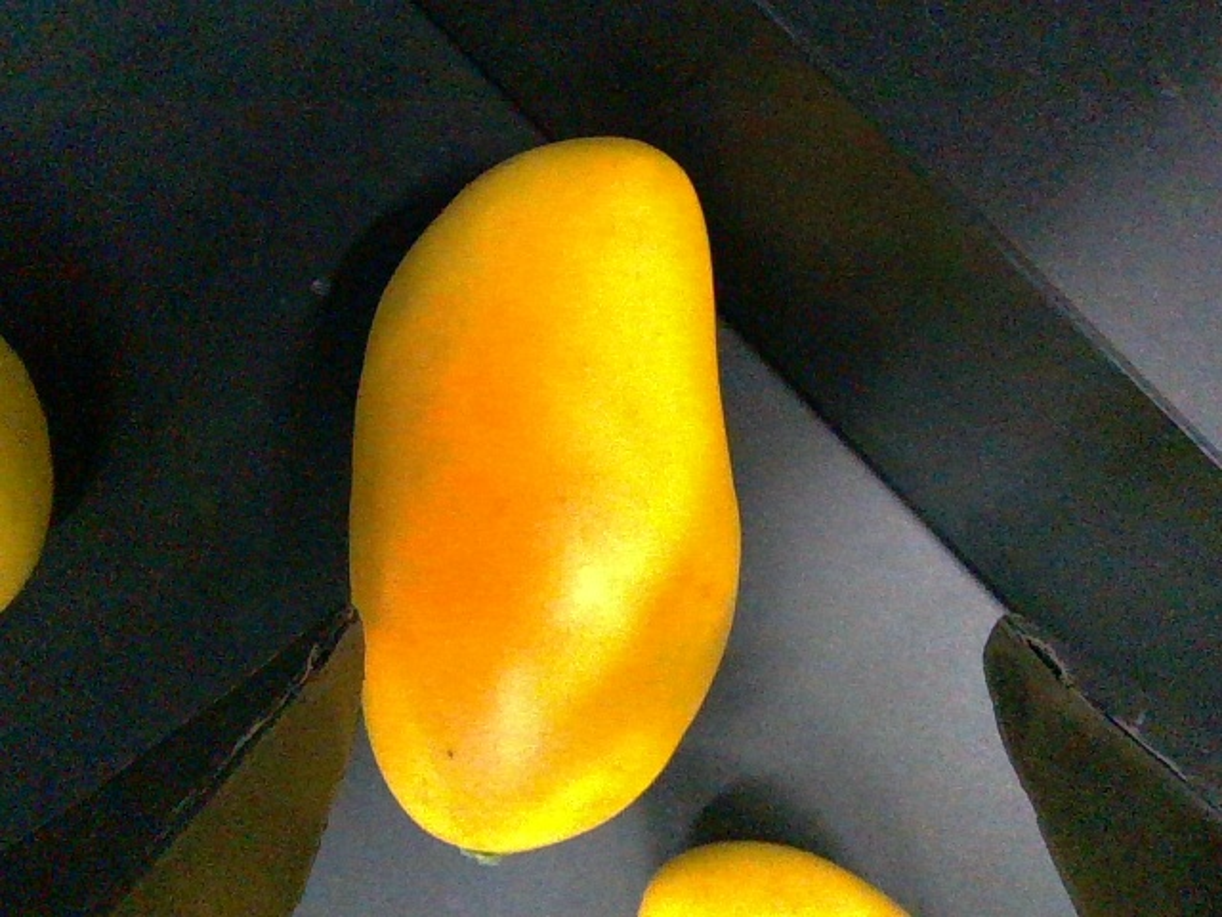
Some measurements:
the smooth yellow-orange mango major axis length: 10.5 cm
